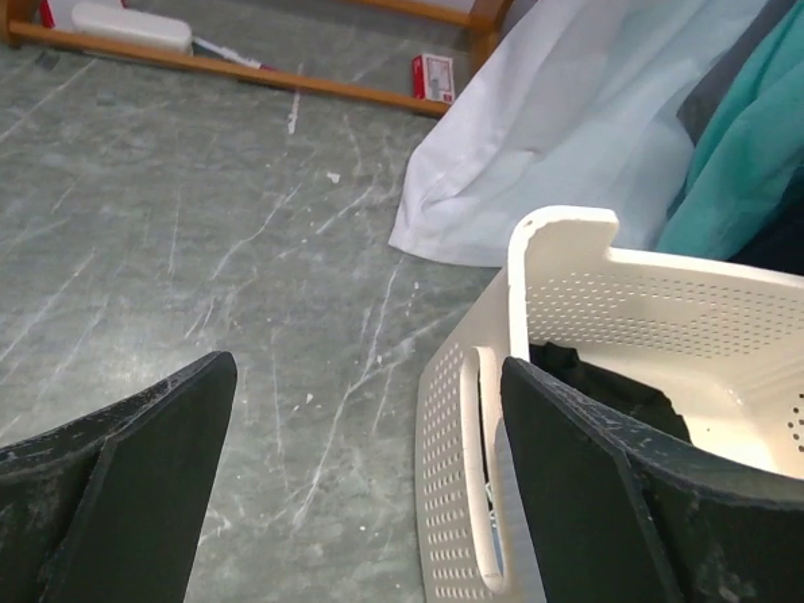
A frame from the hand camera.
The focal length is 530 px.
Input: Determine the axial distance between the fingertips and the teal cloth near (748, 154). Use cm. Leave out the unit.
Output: 28.7
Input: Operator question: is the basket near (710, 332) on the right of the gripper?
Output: Yes.
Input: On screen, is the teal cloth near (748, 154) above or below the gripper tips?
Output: Above.
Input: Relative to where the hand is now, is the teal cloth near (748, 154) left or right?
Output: right
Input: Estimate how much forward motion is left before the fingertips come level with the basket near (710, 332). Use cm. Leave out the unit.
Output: 17.4
